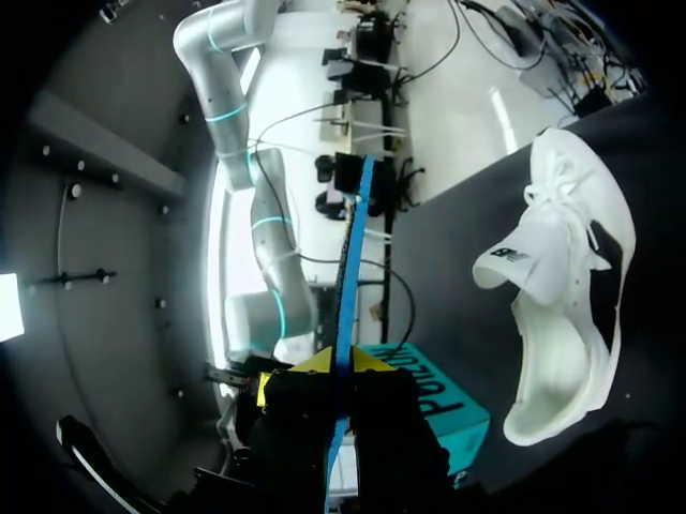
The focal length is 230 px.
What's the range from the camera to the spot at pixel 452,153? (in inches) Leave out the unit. 61.8
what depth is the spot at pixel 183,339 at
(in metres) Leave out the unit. 2.635
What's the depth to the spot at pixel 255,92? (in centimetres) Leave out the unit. 291.6
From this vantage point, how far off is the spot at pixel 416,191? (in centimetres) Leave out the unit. 231.2
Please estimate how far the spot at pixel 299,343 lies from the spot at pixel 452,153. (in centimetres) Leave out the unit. 275.4
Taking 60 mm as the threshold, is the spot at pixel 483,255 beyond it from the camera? yes
